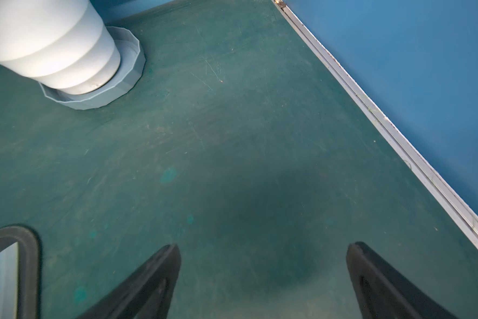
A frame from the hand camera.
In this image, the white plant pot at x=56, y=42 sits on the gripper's left.
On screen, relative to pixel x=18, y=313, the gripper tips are higher.
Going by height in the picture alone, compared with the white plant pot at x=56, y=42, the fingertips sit lower.
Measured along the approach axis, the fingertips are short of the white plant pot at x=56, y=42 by 147 millimetres.
